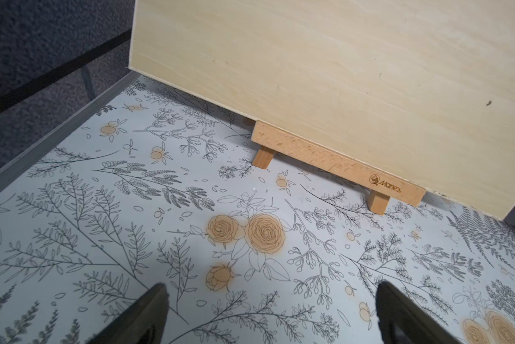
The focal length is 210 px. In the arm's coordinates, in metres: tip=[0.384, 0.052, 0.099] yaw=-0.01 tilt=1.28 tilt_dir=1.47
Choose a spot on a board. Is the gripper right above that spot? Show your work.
Board: at (419, 77)
Where the gripper would land: (238, 332)
Error right in the image ≈ 0.130 m
Error up in the image ≈ 0.168 m
Image right, in the arm's axes = (cos(yaw), sin(yaw)) = (cos(-0.01), sin(-0.01)) = (1.000, -0.010)
Image up, in the arm's axes = (-sin(yaw), cos(yaw)) = (0.010, 1.000)
Move = error right · image right + error up · image up = 0.130 · (1.000, -0.010) + 0.168 · (0.010, 1.000) = (0.132, 0.167) m
New position = tip + move = (0.384, 0.052) + (0.132, 0.167) = (0.516, 0.219) m
Length of the move = √(0.132² + 0.167²) = 0.213 m
Lined up (within 0.02 m)? 0.213 ≥ 0.02, so no
